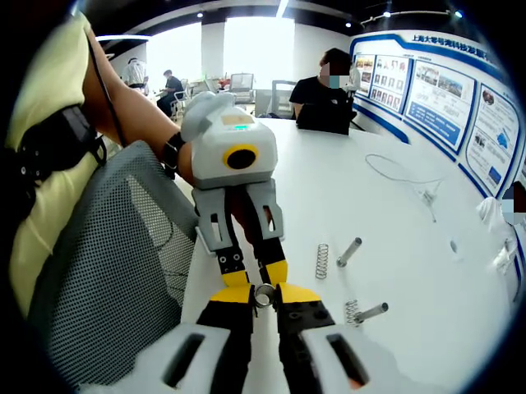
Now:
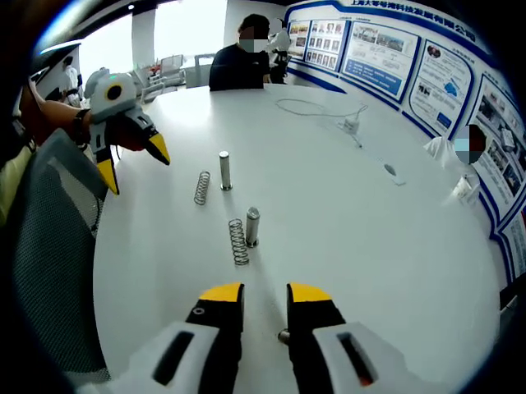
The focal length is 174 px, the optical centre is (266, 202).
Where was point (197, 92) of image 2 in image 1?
[283, 126]
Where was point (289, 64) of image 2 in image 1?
[355, 100]
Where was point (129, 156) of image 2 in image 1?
hidden
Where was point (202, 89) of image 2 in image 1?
[288, 124]
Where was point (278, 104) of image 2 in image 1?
[367, 160]
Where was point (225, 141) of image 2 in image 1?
[333, 204]
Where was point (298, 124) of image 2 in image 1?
[389, 191]
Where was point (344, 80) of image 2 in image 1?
[407, 124]
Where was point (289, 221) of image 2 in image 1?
[387, 300]
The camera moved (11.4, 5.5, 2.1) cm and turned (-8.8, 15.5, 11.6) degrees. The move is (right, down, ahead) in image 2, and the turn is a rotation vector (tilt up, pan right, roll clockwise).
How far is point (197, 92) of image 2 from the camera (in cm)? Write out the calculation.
Same point in image 1: (283, 126)
Lens distortion: too large to triangulate
Depth by eye ≈ 55.6 cm
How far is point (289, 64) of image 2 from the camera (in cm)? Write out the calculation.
Same point in image 1: (355, 100)
Lens distortion: too large to triangulate
Depth by eye ≈ 314.6 cm
